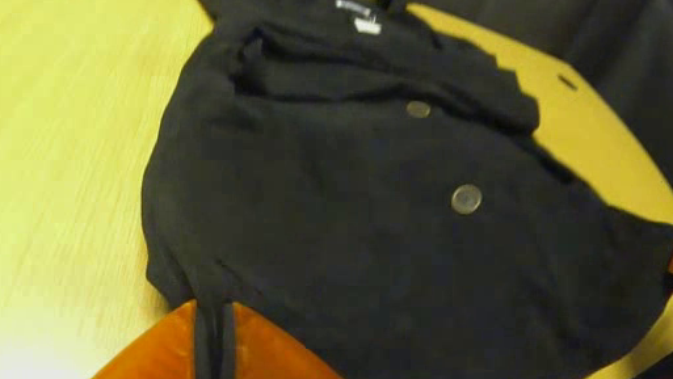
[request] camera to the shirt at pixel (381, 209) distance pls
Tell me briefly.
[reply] The camera sees the shirt at pixel (381, 209) at a depth of 26.3 cm.
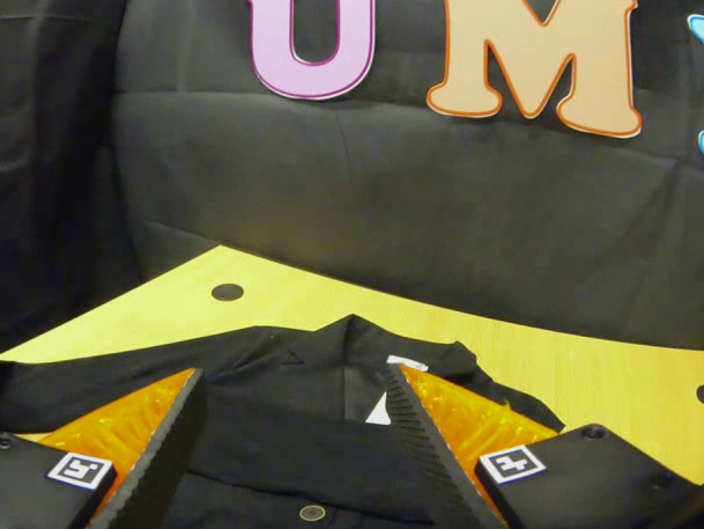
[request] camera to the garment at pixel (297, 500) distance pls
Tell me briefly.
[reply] The camera sees the garment at pixel (297, 500) at a depth of 29.0 cm.
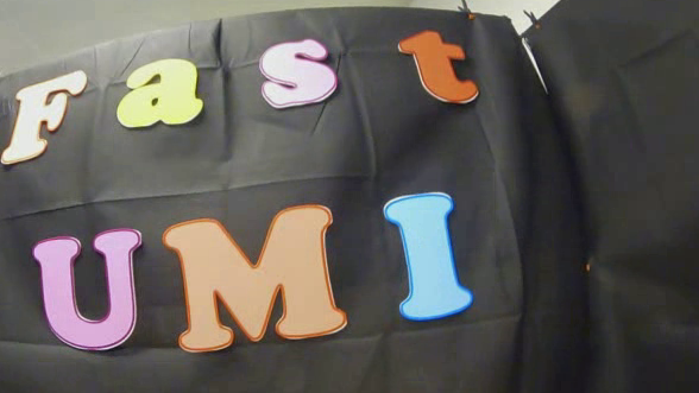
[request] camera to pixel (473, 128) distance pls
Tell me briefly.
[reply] The camera sees pixel (473, 128) at a depth of 99.3 cm.
